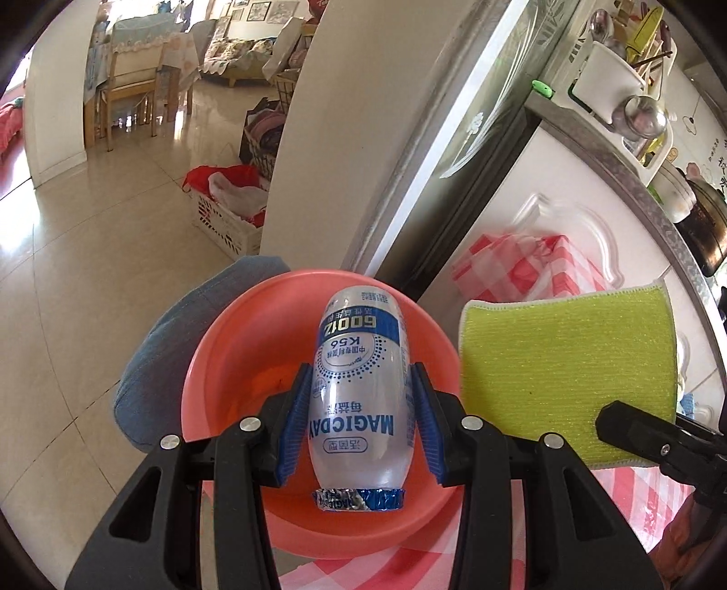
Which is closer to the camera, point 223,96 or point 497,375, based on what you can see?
point 497,375

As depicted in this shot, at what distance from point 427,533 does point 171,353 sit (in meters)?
0.231

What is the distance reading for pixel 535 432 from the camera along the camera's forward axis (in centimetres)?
9.9

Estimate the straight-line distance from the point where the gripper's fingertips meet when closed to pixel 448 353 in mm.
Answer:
133

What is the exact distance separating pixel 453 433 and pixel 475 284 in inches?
20.26

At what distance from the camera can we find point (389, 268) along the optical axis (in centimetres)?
63.2

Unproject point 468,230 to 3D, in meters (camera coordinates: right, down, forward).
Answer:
(0.221, -0.148, 0.560)

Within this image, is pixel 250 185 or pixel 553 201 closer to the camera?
pixel 553 201

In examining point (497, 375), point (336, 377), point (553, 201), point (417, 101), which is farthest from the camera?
point (553, 201)

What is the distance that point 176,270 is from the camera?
786 millimetres

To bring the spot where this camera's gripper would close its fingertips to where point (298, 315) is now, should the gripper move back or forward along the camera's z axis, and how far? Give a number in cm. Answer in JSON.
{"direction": "forward", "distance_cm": 11.9}

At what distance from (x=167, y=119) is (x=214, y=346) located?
2.404 meters

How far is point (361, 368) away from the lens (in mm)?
97

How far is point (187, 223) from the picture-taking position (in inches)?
36.42

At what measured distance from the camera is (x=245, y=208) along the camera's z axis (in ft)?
2.687

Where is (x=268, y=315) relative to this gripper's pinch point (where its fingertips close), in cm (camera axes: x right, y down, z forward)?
(-8.0, -2.2, 9.2)

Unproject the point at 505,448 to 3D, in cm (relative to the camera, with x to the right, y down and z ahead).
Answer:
(3.9, 4.2, 6.3)

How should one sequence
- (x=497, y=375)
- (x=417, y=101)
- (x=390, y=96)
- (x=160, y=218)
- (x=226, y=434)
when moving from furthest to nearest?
(x=160, y=218), (x=390, y=96), (x=417, y=101), (x=497, y=375), (x=226, y=434)

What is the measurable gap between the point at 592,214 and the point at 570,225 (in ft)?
0.177

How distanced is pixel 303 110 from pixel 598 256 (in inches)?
23.14

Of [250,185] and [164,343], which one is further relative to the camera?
[250,185]

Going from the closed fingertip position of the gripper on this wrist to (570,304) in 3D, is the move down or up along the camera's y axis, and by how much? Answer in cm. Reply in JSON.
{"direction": "up", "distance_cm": 3.3}

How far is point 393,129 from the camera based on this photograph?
0.770 feet

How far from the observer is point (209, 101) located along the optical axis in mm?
1916

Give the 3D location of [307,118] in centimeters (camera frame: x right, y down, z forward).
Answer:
(-8.1, -25.1, 32.2)

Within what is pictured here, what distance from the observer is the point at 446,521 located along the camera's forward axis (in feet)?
0.466

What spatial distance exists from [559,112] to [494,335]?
0.479 m
